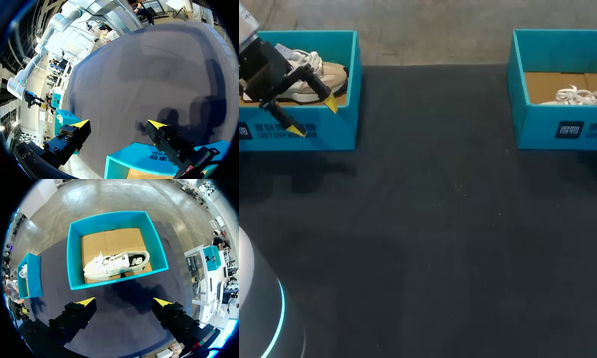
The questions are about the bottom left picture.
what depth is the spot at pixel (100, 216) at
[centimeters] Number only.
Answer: 27.9
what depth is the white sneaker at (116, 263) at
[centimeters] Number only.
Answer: 29.0
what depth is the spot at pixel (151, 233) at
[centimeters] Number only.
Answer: 31.8
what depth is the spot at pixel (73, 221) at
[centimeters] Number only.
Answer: 120.7
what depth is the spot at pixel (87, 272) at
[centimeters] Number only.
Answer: 30.5
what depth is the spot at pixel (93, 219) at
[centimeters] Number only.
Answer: 28.7
